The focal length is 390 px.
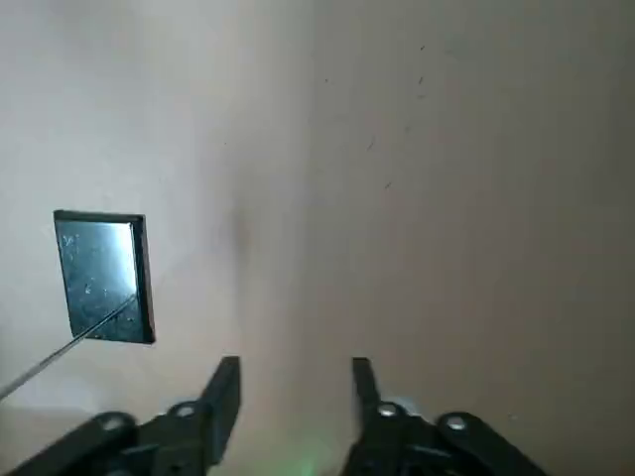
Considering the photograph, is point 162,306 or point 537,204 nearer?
point 537,204

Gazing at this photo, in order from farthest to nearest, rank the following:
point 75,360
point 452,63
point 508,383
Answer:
point 75,360
point 508,383
point 452,63

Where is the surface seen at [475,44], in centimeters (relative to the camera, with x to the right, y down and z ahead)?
(18.7, -23.4, 45.5)

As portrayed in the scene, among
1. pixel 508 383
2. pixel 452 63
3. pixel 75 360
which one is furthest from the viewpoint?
pixel 75 360

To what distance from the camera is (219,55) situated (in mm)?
483

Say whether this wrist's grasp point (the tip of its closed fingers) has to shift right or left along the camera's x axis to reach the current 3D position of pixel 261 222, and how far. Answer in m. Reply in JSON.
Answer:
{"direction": "left", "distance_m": 0.072}

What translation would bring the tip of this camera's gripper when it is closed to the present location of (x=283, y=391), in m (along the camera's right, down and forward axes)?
(-0.049, 0.190, 0.463)

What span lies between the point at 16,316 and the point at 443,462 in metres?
0.745

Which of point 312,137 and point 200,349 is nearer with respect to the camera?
point 312,137

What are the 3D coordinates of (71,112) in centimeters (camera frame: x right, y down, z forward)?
(-33.6, -17.3, 51.9)

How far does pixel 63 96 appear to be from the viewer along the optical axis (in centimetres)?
51.4

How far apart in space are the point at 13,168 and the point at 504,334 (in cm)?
75.1

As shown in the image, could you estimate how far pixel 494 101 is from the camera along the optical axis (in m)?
0.471

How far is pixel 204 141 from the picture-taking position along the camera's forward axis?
20.27 inches

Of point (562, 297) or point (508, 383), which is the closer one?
point (562, 297)

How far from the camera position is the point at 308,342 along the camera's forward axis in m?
0.589

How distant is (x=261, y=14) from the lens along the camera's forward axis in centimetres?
46.6

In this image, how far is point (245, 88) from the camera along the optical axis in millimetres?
492

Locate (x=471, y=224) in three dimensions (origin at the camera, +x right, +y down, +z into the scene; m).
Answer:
(0.206, -0.020, 0.517)

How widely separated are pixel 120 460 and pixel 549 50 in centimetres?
55.5

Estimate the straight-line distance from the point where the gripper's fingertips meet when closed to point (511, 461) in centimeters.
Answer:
8.7

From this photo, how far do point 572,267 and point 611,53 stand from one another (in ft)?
0.876

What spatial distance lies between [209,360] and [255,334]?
92 mm

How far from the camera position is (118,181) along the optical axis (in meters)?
0.542

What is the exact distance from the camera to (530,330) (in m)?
0.554

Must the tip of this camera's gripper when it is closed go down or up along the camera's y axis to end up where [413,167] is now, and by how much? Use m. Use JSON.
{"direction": "up", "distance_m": 0.150}

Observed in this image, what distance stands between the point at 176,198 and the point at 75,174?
149mm
